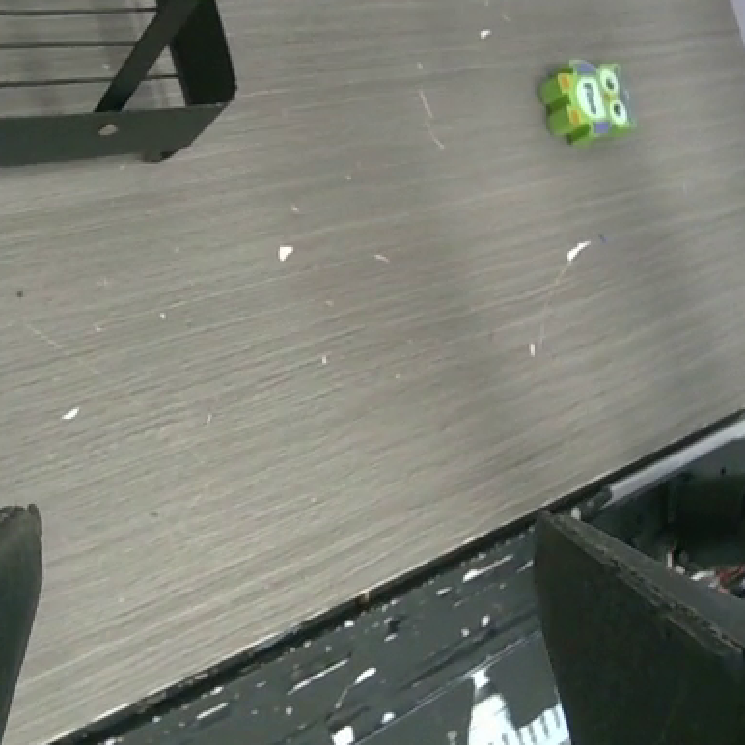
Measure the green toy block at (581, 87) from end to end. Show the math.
Physical size ≈ 5.6 cm
Opposite edges: (576, 59), (592, 139)
Size in the image = sqrt((592 - 576)^2 + (139 - 59)^2) = 82 px
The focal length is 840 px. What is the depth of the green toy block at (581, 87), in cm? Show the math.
Depth = focal length * physical size / size in the image = 840 * 5.6 / 82 = 57.4 cm
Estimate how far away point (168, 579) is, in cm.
40.5
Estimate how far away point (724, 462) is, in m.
0.613
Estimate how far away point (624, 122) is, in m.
0.588
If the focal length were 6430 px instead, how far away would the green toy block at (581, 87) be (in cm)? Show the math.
Depth = focal length * physical size / size in the image = 6430 * 5.6 / 82 = 439.1 cm
